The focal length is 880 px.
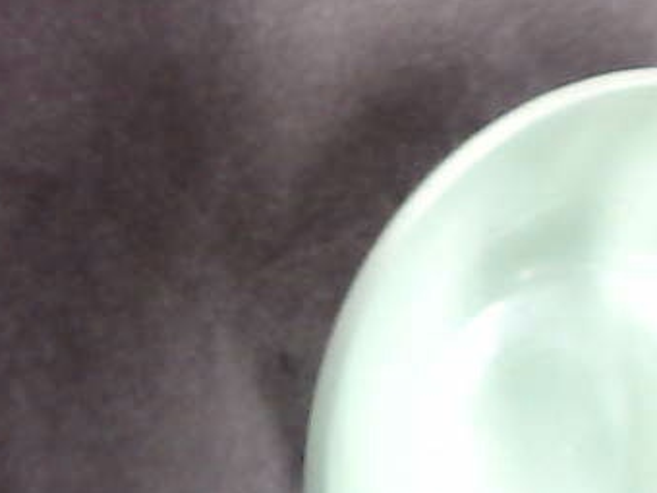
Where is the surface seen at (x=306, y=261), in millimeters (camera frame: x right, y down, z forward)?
(-5, 3, 188)

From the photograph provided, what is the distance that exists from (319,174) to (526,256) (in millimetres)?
48

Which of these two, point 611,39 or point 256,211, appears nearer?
point 256,211

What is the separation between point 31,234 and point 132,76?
3.8cm

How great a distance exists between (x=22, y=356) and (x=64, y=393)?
0.010m

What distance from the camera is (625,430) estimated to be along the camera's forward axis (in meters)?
0.189

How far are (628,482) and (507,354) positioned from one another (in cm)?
4.1

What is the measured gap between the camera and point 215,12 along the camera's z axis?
19.3cm

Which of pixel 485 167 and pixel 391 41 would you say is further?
pixel 391 41

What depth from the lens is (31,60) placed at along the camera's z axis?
185 millimetres

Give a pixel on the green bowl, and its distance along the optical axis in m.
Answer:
[644,449], 0.188 m

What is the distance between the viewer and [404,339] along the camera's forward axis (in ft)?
0.540

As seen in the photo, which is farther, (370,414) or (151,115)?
(151,115)

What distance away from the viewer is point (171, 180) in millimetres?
186

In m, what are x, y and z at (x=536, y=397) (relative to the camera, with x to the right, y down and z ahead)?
(0.045, 0.033, 0.186)

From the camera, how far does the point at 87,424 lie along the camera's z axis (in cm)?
17.5

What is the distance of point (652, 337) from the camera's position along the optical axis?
19.0 cm

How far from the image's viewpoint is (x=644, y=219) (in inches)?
7.02
